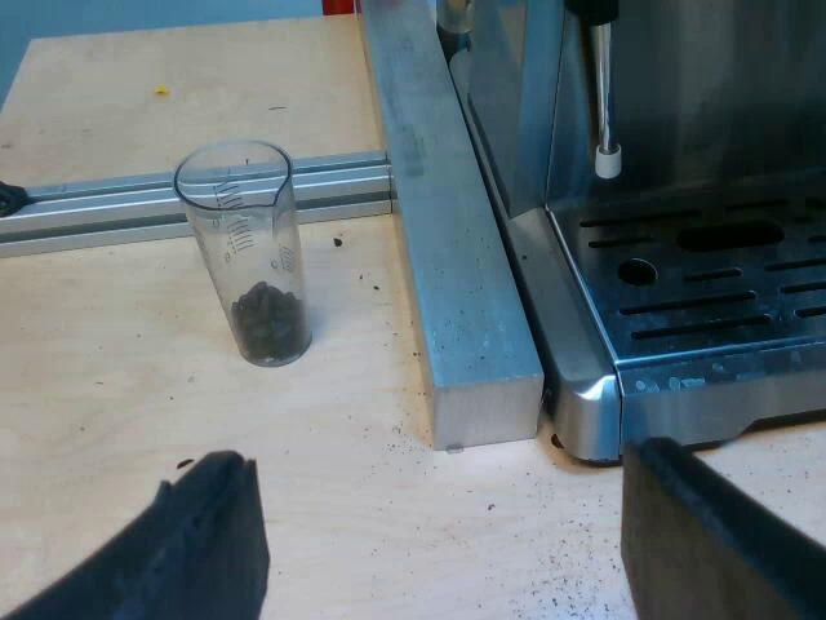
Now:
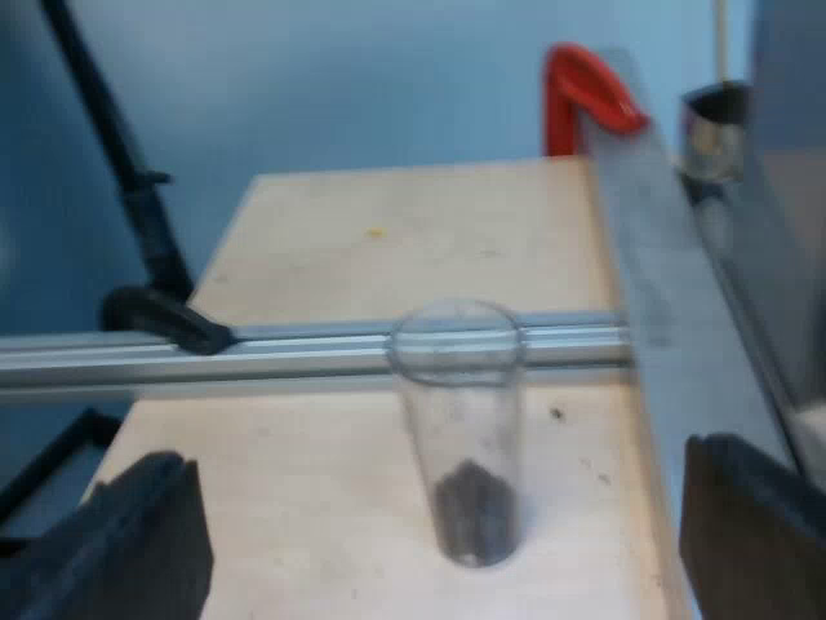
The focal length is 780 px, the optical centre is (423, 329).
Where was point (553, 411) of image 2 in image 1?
[335, 240]
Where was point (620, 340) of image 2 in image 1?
[385, 175]
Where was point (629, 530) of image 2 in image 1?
[396, 325]
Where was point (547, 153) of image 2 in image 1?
[327, 11]
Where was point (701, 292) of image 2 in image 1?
[449, 130]
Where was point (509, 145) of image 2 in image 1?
[298, 4]
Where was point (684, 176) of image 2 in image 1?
[440, 29]
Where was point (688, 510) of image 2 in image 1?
on the gripper
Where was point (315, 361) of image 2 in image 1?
[112, 212]
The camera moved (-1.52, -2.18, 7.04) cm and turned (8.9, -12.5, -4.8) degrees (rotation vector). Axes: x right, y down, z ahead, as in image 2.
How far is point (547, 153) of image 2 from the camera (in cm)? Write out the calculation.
Match in image 1: (327, 11)
Lens distortion: small
Without the rotation = (327, 11) rotated by (-8.9, 12.5, 4.8) degrees = (519, 146)
Shift in x = 519 - 547 = -28 px
Pixels from centre = 519 - 423 = 96 px
Depth = (focal length · move right - pixels from centre · move ahead) / shift = (780 · (-1.52) - 96 · 7.04) / (-28) = (-1185.6 - 675.84) / (-28) = -1861.44 / (-28) = 66.5 cm
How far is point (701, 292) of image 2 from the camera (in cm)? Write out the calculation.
Match in image 1: (449, 130)
Lens distortion: small
Without the rotation = (449, 130) rotated by (-8.9, 12.5, 4.8) degrees = (632, 261)
Shift in x = 632 - 701 = -69 px
Pixels from centre = 632 - 423 = 209 px
Depth = (focal length · move right - pixels from centre · move ahead) / shift = (780 · (-1.52) - 209 · 7.04) / (-69) = (-1185.6 - 1471.36) / (-69) = -2656.96 / (-69) = 38.5 cm
